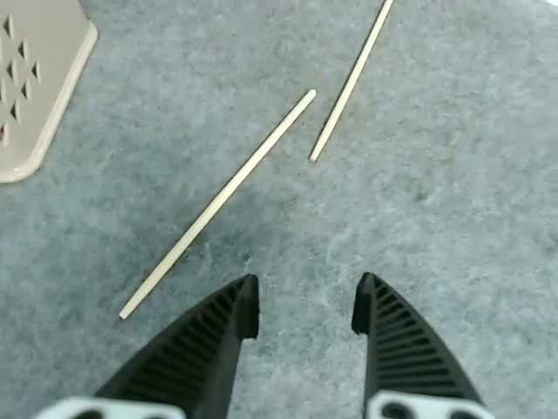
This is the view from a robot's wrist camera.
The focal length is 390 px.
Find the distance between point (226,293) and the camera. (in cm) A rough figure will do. approx. 12 cm
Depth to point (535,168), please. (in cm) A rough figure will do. approx. 27 cm
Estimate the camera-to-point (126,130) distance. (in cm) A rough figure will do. approx. 25 cm
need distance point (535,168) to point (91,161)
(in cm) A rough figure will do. approx. 29 cm
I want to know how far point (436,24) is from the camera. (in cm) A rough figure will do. approx. 32 cm
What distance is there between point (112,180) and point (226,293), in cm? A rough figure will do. approx. 15 cm
